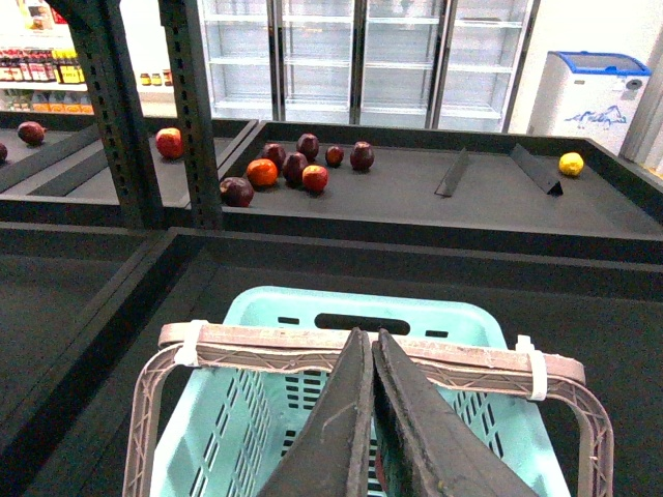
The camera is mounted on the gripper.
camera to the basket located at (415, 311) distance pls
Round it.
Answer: about 18 in
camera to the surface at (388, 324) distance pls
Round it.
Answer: about 19 in
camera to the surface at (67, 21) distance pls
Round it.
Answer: about 25 in
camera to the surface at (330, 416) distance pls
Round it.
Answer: about 3 in
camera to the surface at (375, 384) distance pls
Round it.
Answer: about 3 in
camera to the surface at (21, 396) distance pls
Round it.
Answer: about 19 in
